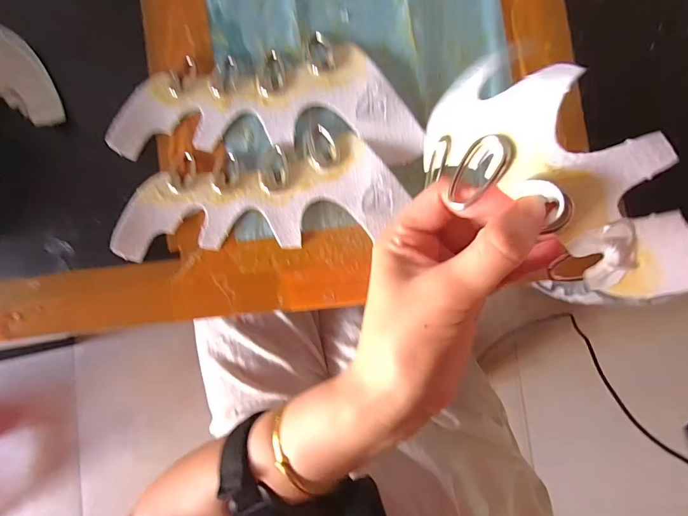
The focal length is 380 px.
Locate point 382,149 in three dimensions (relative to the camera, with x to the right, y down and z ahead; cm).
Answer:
(2.6, -7.4, 25.9)

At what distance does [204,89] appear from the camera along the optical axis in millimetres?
276

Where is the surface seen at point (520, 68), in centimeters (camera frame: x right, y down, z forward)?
(12.0, -12.9, 25.7)

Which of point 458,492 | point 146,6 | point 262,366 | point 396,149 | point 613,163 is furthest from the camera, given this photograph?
point 262,366

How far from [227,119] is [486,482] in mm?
390

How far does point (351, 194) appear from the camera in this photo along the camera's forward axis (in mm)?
255

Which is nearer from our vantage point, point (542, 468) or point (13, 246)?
point (13, 246)

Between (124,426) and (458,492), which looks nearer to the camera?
(458,492)

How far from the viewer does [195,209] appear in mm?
272

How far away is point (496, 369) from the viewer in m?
0.977

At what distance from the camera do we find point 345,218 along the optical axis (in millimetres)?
263

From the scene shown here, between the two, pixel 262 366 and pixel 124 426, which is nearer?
pixel 262 366

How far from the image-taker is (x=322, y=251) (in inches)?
10.37

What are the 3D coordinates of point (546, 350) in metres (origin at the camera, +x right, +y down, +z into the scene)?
(0.483, 0.220, 0.902)

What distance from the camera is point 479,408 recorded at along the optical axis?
0.399m

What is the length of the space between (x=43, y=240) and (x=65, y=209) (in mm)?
28

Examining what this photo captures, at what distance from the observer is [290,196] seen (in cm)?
26.3

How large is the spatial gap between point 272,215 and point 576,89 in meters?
0.220

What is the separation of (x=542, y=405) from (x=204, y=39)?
100.3 centimetres

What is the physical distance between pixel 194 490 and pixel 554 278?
0.792ft

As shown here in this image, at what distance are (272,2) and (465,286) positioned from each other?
25.5 cm

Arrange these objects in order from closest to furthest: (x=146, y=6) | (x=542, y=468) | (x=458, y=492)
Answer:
(x=146, y=6)
(x=458, y=492)
(x=542, y=468)

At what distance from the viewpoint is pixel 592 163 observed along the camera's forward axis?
0.152 metres
